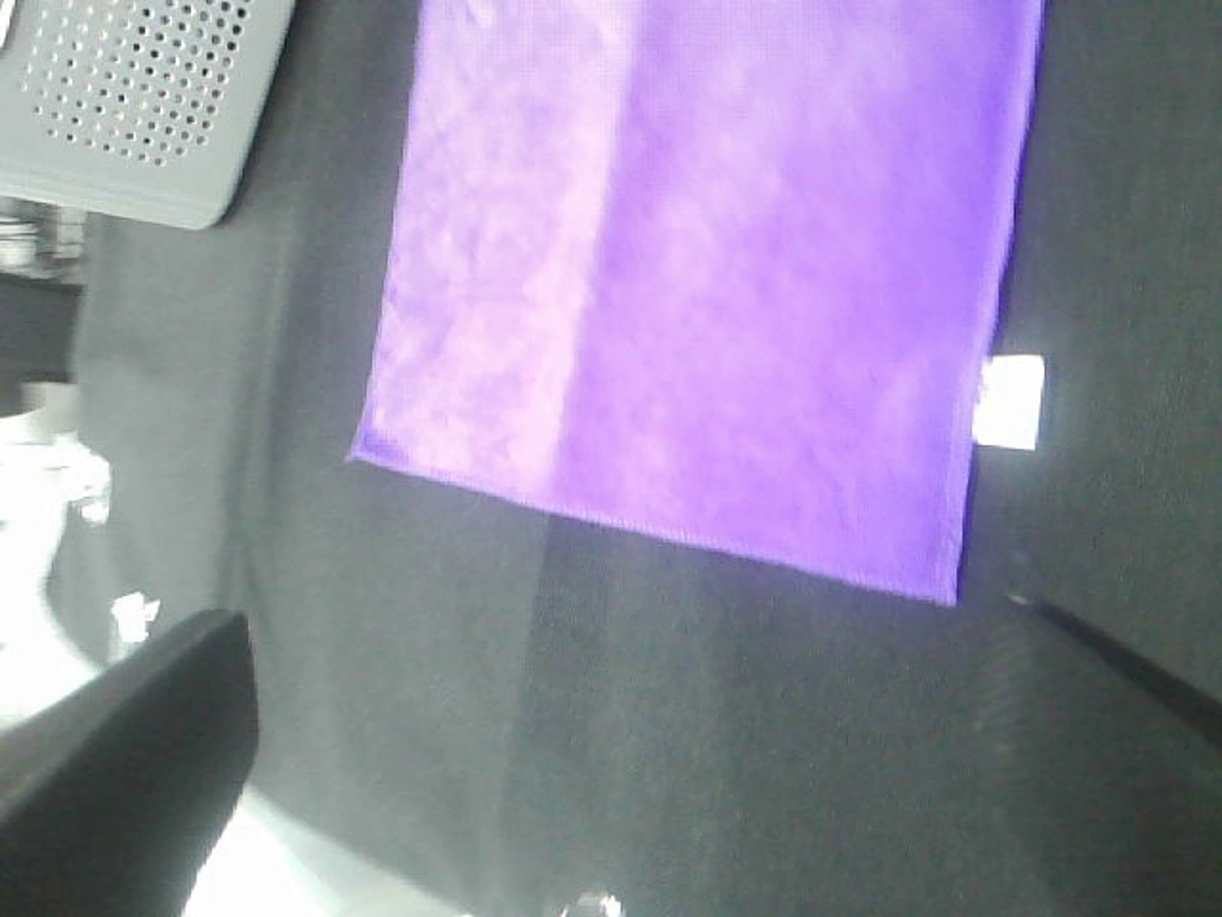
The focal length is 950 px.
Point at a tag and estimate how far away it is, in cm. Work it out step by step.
Pixel: (1012, 381)
Edges: (1004, 445), (1013, 356)
Apparent span = sqrt((1013 - 1004)**2 + (445 - 356)**2) = 89 px
True span ~ 2.5 cm
Depth = focal length * true span / apparent span = 950 * 2.5 / 89 = 26.7 cm
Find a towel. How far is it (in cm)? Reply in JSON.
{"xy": [701, 239], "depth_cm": 34.1}
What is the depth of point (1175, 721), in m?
0.087
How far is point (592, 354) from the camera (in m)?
0.376
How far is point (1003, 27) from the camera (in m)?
0.279
